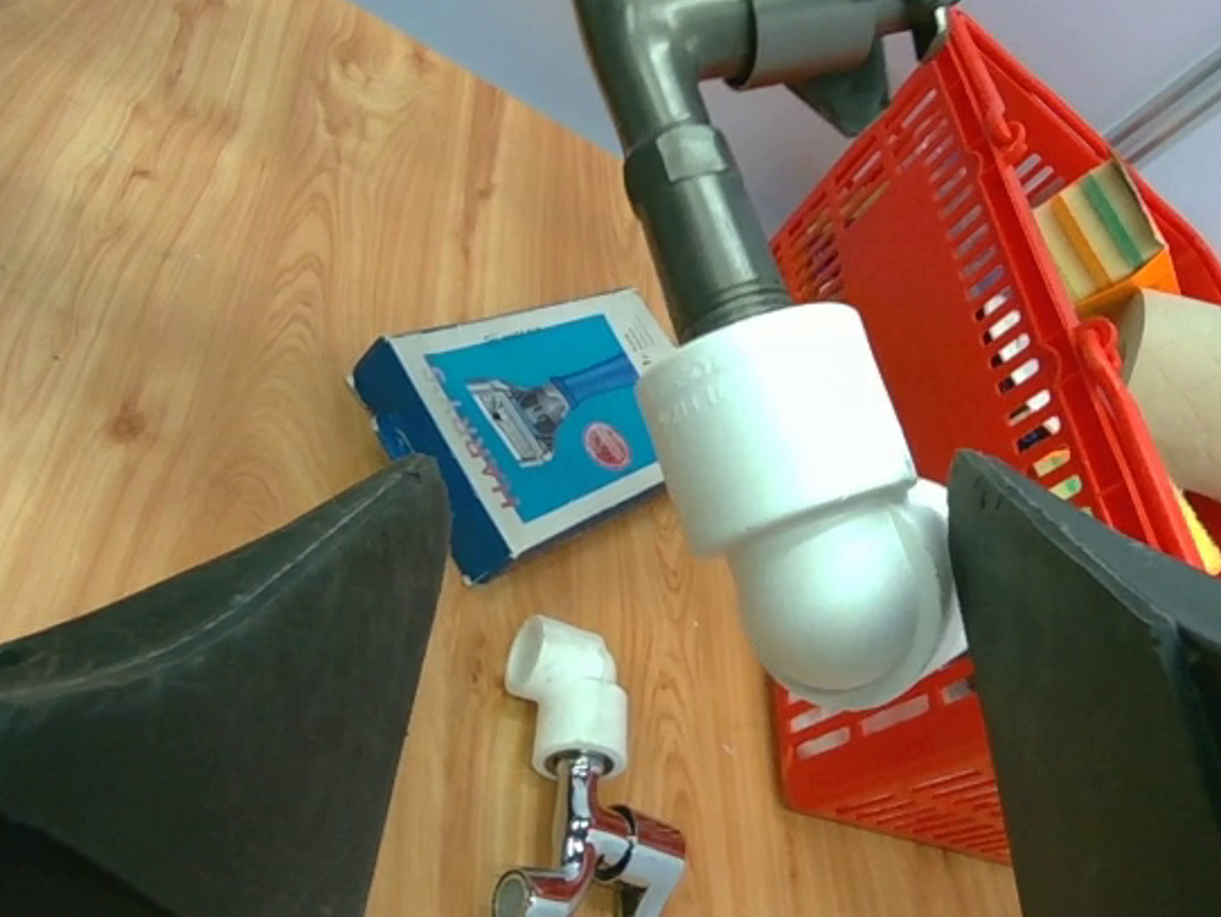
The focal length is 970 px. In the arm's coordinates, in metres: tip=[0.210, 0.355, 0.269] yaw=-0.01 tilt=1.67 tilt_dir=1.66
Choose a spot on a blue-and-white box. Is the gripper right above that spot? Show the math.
Blue-and-white box: pixel (496, 393)
Spot straight below the gripper: (656, 487)
Offset right in the picture ≈ 0.065 m (measured parallel to the ground, though from here the point appears left of the landing spot)
Offset up in the picture ≈ 0.232 m
Picture right, in the arm's axes = (cos(yaw), sin(yaw)) = (cos(-0.01), sin(-0.01)) = (1.000, -0.010)
Picture up, in the arm's axes = (-sin(yaw), cos(yaw)) = (0.010, 1.000)
Move = offset right × picture right + offset up × picture up = 0.065 × (1.000, -0.010) + 0.232 × (0.010, 1.000) = (0.067, 0.231) m
Goal = tip + move = (0.210, 0.355) + (0.067, 0.231) = (0.277, 0.586) m
Length of the move = √(0.067² + 0.231²) = 0.241 m
Lined up (within 0.02 m)? 0.241 ≥ 0.02, so no
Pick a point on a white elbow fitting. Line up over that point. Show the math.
White elbow fitting: pixel (800, 499)
Spot straight below the gripper: (656, 487)
Offset right in the picture ≈ 0.004 m
Offset up in the picture ≈ -0.016 m
Picture right, in the arm's axes = (cos(yaw), sin(yaw)) = (cos(-0.01), sin(-0.01)) = (1.000, -0.010)
Picture up, in the arm's axes = (-sin(yaw), cos(yaw)) = (0.010, 1.000)
Move = offset right × picture right + offset up × picture up = 0.004 × (1.000, -0.010) + (-0.016) × (0.010, 1.000) = (0.004, -0.016) m
Goal = tip + move = (0.210, 0.355) + (0.004, -0.016) = (0.214, 0.339) m
Length of the move = √(0.004² + (-0.016)²) = 0.016 m
Lined up already (within 0.02 m)? 0.016 < 0.02, so yes
